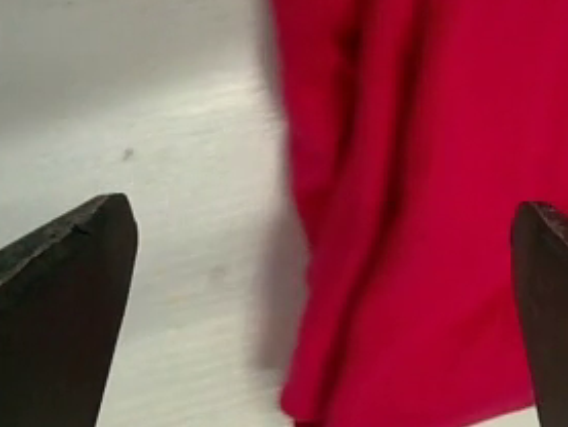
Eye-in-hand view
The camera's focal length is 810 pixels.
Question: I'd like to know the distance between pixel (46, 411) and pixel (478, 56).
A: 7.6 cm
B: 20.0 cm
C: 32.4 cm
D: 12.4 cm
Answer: D: 12.4 cm

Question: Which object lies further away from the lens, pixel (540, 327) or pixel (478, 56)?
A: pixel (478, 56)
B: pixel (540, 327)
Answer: A: pixel (478, 56)

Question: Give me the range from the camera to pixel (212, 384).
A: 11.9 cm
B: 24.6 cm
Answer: B: 24.6 cm

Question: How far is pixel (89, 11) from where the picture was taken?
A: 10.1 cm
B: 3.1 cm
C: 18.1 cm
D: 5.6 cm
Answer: C: 18.1 cm

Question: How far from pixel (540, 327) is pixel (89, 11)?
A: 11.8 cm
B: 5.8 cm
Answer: A: 11.8 cm

